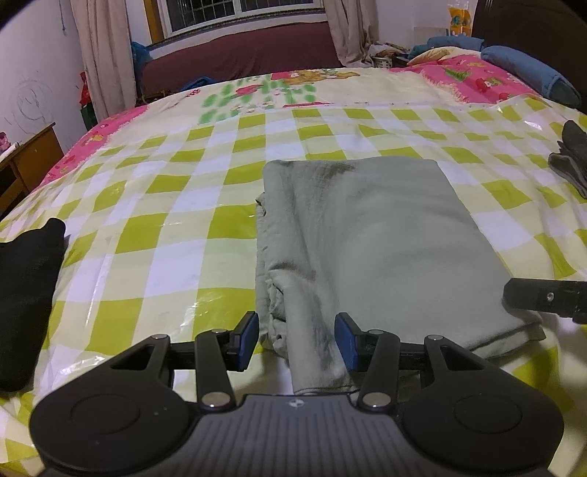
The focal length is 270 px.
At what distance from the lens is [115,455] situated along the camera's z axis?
0.03m

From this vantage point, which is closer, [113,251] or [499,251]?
[499,251]

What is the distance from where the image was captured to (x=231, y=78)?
1689 millimetres

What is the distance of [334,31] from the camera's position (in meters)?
1.49

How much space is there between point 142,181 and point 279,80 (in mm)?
731

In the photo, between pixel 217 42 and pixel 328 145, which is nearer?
pixel 328 145

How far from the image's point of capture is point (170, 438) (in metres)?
0.04

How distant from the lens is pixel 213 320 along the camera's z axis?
187 millimetres

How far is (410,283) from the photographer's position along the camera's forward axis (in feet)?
0.56

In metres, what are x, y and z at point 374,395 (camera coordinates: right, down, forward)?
(0.020, 0.035, 0.061)

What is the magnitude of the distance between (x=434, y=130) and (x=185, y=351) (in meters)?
0.55

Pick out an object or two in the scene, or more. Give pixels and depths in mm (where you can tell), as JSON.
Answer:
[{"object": "checked bed cover", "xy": [165, 206], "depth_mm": 298}, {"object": "wooden desk", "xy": [29, 158]}, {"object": "black garment", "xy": [26, 301]}, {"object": "pale green pants", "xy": [367, 239], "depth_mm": 204}]

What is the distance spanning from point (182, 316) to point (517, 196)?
39.3 cm

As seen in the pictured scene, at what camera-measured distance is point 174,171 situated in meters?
0.38

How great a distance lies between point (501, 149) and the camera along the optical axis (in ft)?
1.27

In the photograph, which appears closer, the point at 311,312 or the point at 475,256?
the point at 311,312

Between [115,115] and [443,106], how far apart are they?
1339mm

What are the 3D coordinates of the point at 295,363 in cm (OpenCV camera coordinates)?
(0.0, 5.3, 12.6)
